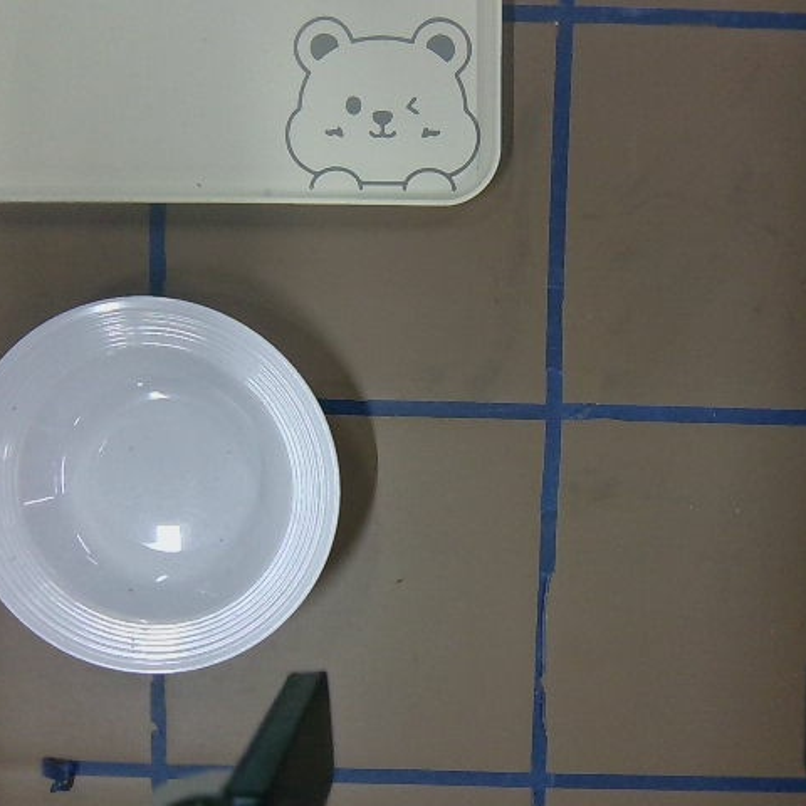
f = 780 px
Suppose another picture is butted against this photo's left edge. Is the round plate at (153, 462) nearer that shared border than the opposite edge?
yes
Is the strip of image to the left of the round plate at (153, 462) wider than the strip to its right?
no
